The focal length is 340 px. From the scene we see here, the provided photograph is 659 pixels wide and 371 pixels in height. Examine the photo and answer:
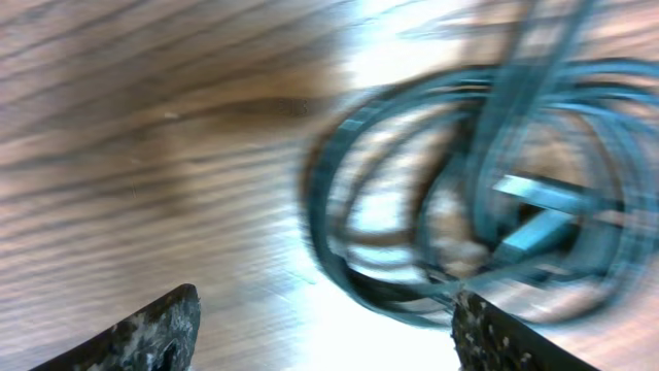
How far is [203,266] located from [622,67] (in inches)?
6.42

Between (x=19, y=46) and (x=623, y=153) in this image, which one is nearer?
(x=19, y=46)

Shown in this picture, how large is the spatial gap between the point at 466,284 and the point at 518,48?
0.095m

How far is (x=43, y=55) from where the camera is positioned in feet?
0.295

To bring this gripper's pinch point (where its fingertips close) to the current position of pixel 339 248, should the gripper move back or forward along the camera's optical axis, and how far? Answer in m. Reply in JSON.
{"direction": "forward", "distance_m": 0.033}

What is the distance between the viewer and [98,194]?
0.107 metres

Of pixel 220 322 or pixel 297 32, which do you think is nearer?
pixel 297 32

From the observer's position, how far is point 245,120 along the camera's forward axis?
10.4cm

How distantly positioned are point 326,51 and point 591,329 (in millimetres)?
190

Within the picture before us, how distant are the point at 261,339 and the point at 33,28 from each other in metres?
0.129

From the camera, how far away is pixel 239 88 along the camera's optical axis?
0.327 feet

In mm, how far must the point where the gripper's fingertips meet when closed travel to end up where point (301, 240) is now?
34

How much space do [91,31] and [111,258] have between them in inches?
2.91

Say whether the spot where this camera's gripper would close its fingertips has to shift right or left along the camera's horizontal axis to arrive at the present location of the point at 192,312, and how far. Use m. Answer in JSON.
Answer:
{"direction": "left", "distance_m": 0.037}

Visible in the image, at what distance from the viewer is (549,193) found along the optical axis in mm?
129

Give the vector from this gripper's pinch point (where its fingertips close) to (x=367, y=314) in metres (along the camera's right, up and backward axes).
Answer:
(0.017, -0.022, -0.049)

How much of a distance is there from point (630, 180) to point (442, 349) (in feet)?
0.357

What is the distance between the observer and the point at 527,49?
0.106 metres

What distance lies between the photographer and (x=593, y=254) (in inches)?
5.72

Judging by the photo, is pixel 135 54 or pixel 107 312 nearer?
pixel 135 54

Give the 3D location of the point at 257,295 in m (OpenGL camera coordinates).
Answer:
(-0.029, -0.043, -0.132)

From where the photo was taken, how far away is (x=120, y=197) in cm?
10.9

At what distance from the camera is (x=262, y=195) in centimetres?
11.5

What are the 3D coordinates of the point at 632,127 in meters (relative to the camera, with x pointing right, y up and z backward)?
(0.113, 0.022, -0.123)

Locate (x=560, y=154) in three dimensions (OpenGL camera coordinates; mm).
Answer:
(86, 12, -124)
